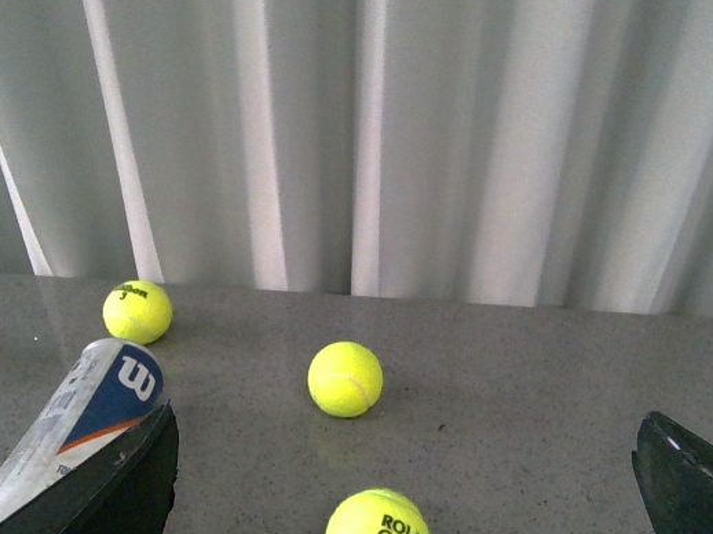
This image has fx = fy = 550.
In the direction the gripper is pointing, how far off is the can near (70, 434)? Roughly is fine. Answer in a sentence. The forward distance from the fingertips along the gripper's axis to the can near (70, 434) is 8 inches.
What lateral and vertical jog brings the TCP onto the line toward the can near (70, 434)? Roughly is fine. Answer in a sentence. The planar move that aligns the end effector with the can near (70, 434) is 8 inches to the left and 8 inches down.
